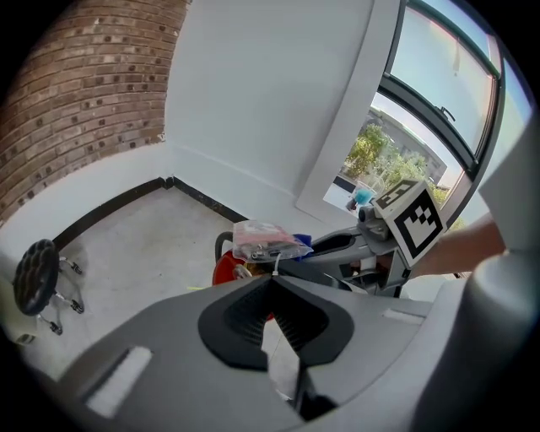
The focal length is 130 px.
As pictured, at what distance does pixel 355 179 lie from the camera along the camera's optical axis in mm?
670

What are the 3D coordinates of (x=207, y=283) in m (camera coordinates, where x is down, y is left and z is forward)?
(0.304, 0.272, 0.484)

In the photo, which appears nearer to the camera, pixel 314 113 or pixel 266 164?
pixel 314 113

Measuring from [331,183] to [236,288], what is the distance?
1.587ft

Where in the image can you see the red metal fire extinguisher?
(225, 271)

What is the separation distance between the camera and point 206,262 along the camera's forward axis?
1.812 ft

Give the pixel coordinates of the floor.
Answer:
(126, 245)

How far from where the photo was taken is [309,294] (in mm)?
69

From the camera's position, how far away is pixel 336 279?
128 millimetres

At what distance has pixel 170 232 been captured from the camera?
60.4 cm

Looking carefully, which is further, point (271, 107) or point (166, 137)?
point (166, 137)

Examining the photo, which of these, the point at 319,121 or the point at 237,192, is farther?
the point at 237,192

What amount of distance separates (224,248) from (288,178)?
1.573 feet

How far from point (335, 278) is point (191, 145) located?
3.001 ft

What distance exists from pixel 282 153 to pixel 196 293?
1.729 ft

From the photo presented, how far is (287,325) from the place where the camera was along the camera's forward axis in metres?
0.078

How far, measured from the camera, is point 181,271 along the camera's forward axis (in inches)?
18.95

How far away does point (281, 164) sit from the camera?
0.514m

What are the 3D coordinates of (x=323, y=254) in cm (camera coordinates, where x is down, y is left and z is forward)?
(5.1, -6.8, 14.7)
